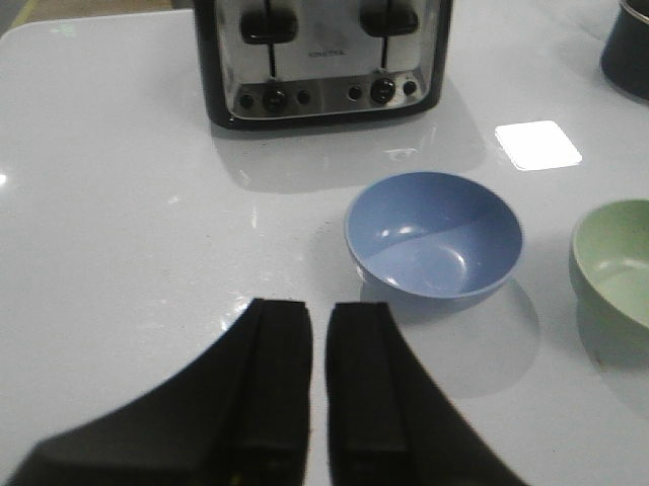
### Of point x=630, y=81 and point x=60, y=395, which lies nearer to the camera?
point x=60, y=395

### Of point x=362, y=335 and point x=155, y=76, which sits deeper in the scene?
point x=155, y=76

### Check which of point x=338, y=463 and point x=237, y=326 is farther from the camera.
point x=237, y=326

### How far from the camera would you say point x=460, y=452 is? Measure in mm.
68

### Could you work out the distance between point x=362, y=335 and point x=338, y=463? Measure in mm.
31

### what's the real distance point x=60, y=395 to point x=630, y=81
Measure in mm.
673

